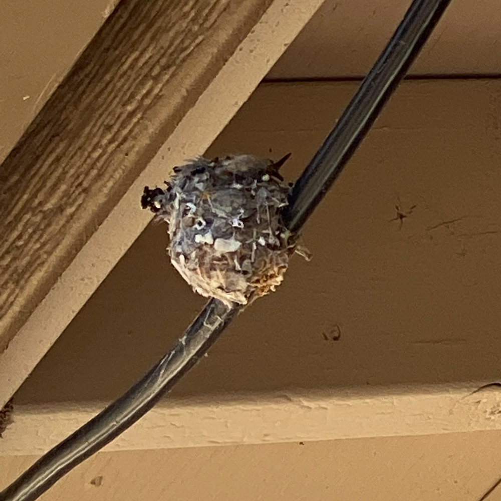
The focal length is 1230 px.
(1) what is distance of the nest cup at (227,225) to the camera
Tell me briefly.
Solution: Maybe 400 millimetres.
(2) Width of the nest cup at (227,225) please. Tell me briefly.
Solution: Something like 42 millimetres.
